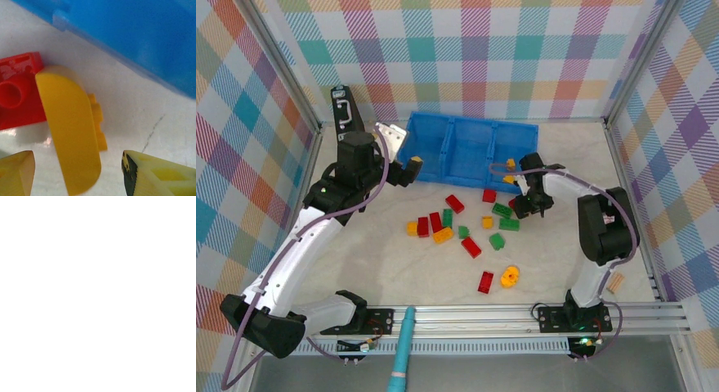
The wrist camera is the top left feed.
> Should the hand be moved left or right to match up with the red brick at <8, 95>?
I'd say left.
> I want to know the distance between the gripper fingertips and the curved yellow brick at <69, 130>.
roughly 3.2cm
